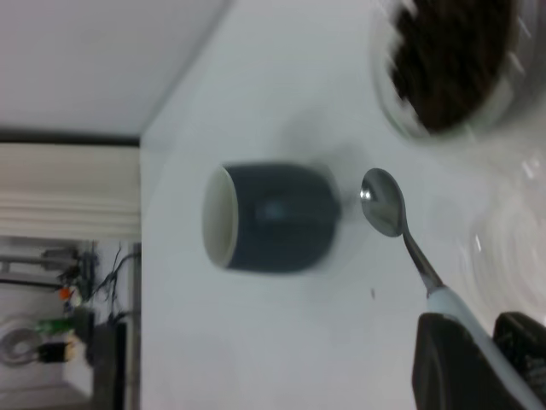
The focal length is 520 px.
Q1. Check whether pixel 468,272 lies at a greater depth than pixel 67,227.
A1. No

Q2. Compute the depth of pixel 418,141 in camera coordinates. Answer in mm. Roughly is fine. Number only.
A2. 229

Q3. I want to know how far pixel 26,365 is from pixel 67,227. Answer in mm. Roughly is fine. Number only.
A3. 2084

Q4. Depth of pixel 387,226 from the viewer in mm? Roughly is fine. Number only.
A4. 204

